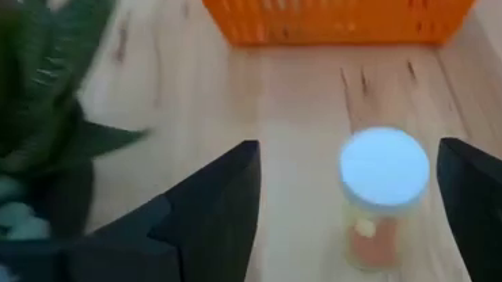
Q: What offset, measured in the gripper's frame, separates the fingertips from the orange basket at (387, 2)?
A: 0.025 m right / 0.019 m up / 0.120 m forward
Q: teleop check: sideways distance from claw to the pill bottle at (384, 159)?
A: 0.011 m right
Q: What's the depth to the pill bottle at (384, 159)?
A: 0.130 m
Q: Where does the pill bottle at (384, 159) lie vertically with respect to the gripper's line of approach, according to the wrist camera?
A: 0.010 m down
